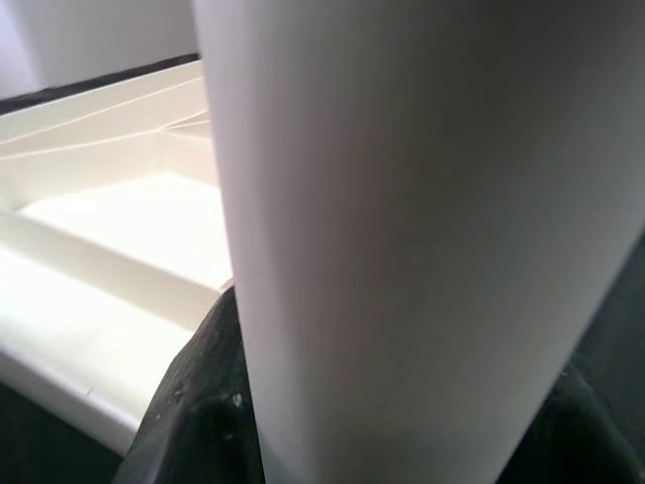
Depth of the point at column 503, row 42 from the viewer? Roughly is fine.
About 39 millimeters
Depth reading at the leg at column 403, row 221? Roughly is fine.
About 48 millimeters
Please estimate how far the point at column 540, row 73 lies from the leg at column 403, row 221. Roughly is fine.
About 20 millimeters
